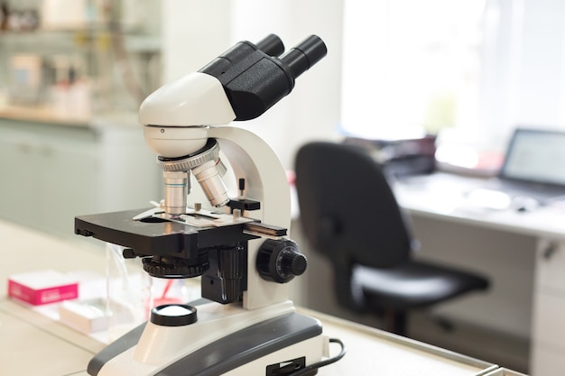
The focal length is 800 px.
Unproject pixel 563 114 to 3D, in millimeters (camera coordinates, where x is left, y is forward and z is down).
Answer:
(-1087, 3074, -286)

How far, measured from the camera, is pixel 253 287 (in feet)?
3.80

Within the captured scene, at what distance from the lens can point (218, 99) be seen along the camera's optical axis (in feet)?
3.44

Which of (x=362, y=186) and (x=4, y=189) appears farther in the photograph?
(x=4, y=189)

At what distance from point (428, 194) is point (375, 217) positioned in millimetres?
483

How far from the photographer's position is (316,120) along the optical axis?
3.46 meters

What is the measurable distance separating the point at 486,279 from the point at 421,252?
695 millimetres

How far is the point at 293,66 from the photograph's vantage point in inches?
44.1

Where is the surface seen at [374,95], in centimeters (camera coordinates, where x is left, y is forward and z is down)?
(-42, 369, -43)

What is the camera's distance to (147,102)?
103 centimetres

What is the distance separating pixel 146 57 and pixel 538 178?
224 centimetres

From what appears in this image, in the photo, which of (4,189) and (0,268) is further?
(4,189)

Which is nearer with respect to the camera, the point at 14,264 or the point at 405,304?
the point at 14,264

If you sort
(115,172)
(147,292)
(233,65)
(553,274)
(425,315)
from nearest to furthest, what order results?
(233,65) → (147,292) → (553,274) → (425,315) → (115,172)

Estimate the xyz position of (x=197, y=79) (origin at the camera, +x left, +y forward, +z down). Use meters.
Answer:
(0.11, 1.05, -0.14)

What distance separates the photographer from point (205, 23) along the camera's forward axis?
3.30 metres

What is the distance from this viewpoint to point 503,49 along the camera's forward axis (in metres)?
3.20

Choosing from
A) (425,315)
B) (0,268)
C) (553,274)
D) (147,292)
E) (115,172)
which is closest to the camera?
(147,292)

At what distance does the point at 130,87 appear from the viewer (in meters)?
4.30

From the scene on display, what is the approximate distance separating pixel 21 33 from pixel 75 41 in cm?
52

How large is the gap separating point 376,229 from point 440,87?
1204 mm

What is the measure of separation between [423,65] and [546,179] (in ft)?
3.01

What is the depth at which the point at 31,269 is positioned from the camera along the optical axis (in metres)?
1.69
